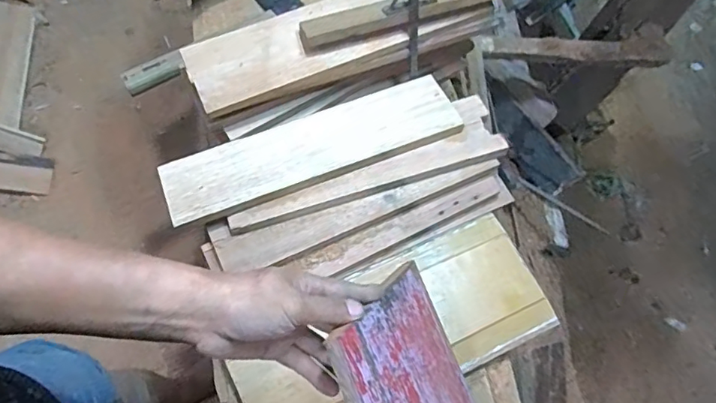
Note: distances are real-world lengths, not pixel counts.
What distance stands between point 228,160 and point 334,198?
0.542 feet

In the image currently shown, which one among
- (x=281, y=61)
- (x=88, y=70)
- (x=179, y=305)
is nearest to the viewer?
(x=179, y=305)

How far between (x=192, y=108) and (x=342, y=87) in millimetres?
836

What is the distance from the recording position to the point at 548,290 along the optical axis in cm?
134.5

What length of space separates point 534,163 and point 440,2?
62.3cm

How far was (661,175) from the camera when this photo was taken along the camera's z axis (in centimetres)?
196.8

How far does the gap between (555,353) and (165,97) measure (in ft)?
3.959

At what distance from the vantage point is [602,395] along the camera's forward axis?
59.81 inches

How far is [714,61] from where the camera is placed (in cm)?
191.9

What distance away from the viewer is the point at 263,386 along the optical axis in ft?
2.273

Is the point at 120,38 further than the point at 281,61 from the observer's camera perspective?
Yes

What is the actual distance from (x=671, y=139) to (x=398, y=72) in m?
1.505

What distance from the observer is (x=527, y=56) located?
1163 mm

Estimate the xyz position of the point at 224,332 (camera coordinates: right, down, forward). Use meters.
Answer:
(-0.100, 0.097, 0.391)

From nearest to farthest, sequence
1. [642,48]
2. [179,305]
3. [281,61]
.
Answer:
[179,305], [281,61], [642,48]

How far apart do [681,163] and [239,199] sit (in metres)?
1.756

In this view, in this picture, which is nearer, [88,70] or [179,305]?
[179,305]

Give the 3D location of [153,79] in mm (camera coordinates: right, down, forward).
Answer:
(-349, -208, 870)

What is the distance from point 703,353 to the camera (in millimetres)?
1672

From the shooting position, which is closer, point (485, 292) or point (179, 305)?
point (179, 305)

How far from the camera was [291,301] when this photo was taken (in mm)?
398

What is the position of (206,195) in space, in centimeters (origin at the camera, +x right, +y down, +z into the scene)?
(-21.4, -0.9, 72.9)

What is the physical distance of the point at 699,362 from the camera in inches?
65.16
